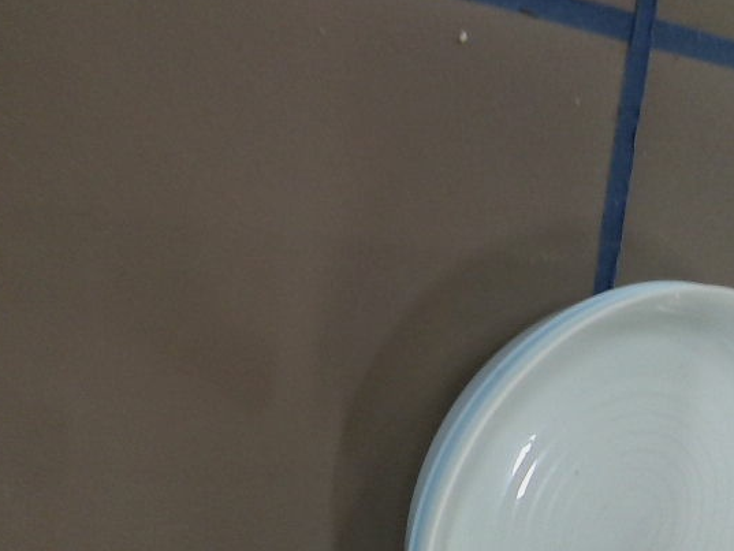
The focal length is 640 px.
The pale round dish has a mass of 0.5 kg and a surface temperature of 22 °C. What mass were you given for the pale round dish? The pale round dish has a mass of 0.5 kg.
Say which is more distant from the camera: the point at [84, 155] or the spot located at [626, 481]. Reply in plain English. Out of the point at [84, 155] and the spot located at [626, 481], the one further from the camera is the spot located at [626, 481].
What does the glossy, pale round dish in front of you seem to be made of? Ceramic
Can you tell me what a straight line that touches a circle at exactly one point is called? A tangent line
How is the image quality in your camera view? Dim, slightly soft and grainy
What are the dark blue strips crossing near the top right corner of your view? Tape
What's the distance from my viewpoint to the point at [69, 110]? Reply in plain English. The camera sees the point at [69, 110] at a depth of 17 cm.
